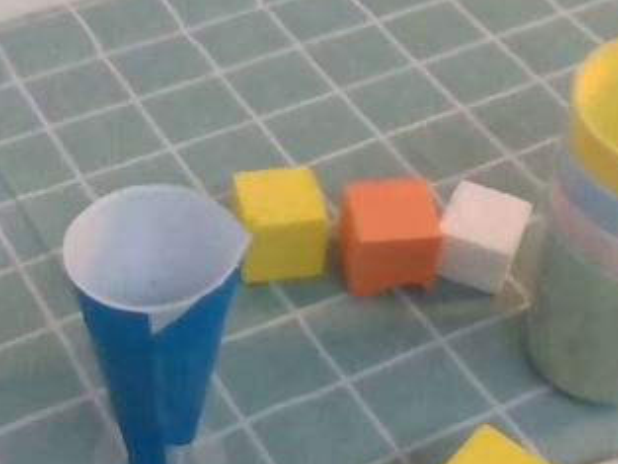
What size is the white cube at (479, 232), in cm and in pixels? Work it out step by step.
Real span ≈ 4.2 cm
Edge pixels: (462, 284), (495, 190)
Apparent span = √((495 − 462)² + (284 − 190)²) = 100 px
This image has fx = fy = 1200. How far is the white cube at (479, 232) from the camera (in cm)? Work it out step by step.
Distance = focal length × real span / apparent span = 1200 × 4.2 / 100 = 50.4 cm
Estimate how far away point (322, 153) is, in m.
0.58
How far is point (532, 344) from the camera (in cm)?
49.3
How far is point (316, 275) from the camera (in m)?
0.53
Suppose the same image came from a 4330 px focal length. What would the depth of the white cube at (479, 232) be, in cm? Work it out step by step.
Distance = focal length × real span / apparent span = 4330 × 4.2 / 100 = 181.9 cm
